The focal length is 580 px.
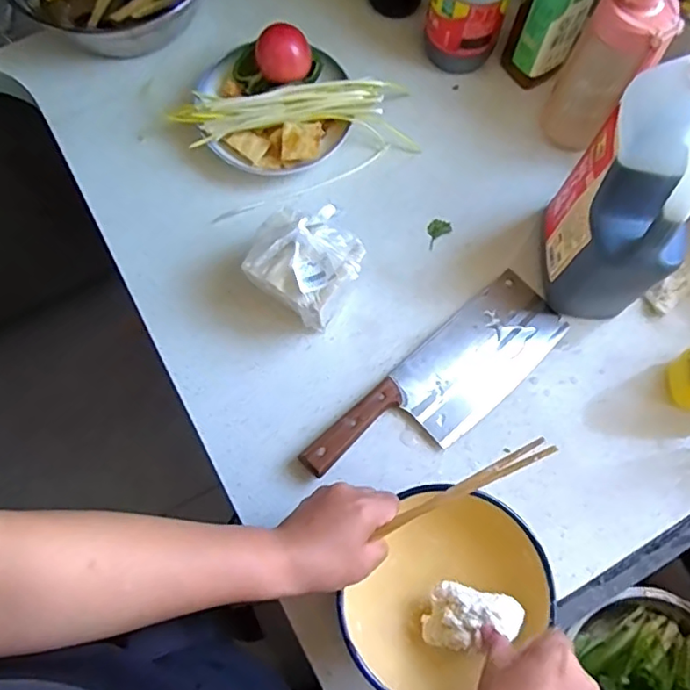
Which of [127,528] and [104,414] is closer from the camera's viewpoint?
[127,528]

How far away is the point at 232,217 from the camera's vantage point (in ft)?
2.070

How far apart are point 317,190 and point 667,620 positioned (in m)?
0.645

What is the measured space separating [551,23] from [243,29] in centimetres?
35.0

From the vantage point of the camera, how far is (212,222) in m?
0.630

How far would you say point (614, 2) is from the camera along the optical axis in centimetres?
51.9

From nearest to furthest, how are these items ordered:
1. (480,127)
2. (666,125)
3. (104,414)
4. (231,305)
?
(666,125), (231,305), (480,127), (104,414)

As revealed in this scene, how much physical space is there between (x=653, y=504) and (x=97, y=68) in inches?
30.43

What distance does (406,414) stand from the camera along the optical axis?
571 mm

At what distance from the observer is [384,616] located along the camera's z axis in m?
0.511

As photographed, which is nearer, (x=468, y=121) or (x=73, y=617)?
(x=73, y=617)

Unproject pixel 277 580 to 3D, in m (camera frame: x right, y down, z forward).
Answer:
(-0.047, 0.163, 0.401)

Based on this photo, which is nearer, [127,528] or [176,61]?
[127,528]

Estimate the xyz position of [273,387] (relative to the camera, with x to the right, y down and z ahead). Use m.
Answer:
(-0.072, 0.043, 0.585)

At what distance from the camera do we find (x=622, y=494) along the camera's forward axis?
0.560 m

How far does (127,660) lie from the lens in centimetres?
35.9

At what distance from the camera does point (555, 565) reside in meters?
0.535

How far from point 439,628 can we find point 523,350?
276 mm

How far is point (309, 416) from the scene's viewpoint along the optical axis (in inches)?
22.62

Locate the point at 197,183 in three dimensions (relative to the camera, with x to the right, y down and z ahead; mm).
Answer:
(-163, -177, 636)

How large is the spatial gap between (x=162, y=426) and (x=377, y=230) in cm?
116.4

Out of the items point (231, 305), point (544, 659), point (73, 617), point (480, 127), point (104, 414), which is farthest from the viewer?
point (104, 414)

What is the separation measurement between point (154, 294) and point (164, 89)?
0.887 ft
